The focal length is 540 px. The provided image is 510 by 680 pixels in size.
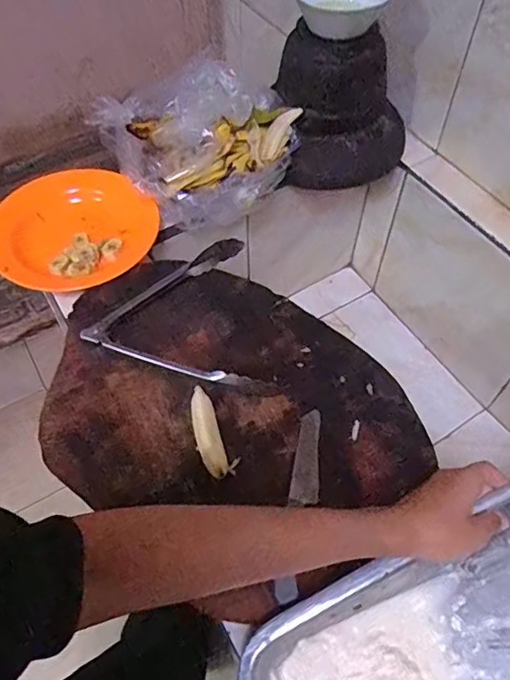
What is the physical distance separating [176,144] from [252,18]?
2.048ft

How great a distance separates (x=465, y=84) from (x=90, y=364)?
0.61 meters

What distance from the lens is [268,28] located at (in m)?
1.17

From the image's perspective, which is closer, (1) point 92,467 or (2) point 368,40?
(1) point 92,467

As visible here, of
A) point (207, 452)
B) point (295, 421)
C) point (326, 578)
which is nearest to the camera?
point (326, 578)

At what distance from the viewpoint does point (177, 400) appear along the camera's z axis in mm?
535

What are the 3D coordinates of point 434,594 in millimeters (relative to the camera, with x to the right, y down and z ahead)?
(148, 210, 444)

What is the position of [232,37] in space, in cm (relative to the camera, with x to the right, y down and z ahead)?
(-5.0, -67.9, 120.5)

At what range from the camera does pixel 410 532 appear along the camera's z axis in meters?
0.38

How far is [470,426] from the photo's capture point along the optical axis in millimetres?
861

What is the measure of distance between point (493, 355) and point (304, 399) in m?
0.40

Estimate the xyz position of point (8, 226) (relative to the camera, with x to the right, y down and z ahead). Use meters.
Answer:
(-0.322, -0.149, 0.702)

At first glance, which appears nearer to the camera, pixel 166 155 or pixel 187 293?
pixel 187 293

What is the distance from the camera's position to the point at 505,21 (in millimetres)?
638

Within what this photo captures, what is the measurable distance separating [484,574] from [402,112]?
658 millimetres

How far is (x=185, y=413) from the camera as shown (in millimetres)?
528

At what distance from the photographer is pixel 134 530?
1.078ft

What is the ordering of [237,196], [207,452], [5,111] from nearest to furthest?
[207,452], [237,196], [5,111]

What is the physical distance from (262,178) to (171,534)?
1.628 ft

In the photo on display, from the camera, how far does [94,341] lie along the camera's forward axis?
568mm

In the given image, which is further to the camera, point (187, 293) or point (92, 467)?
point (187, 293)

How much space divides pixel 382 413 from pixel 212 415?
172 millimetres

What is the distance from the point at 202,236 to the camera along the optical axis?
0.73 meters
